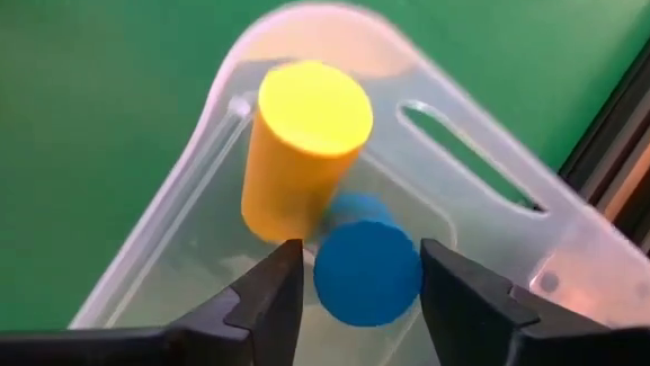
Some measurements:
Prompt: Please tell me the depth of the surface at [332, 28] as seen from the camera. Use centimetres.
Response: 15 centimetres

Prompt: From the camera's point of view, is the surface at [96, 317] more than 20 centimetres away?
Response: Nope

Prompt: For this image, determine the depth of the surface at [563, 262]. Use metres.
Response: 0.18 metres

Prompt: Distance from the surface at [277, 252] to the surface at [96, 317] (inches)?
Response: 4 inches

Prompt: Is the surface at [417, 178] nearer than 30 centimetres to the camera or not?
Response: Yep

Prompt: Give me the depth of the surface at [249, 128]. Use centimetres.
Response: 15 centimetres

